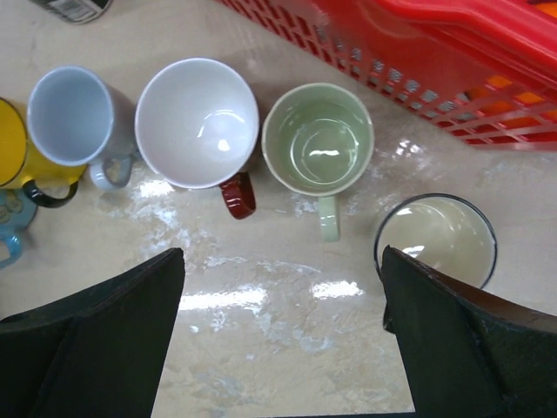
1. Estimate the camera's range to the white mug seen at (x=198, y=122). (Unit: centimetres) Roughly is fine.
35 centimetres
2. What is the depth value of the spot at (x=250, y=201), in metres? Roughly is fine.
0.31 metres
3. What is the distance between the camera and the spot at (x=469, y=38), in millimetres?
119 millimetres
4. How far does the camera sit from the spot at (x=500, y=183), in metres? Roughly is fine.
0.32 metres
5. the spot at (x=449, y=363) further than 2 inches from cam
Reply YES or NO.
YES
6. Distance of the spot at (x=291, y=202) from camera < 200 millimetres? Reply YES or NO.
NO
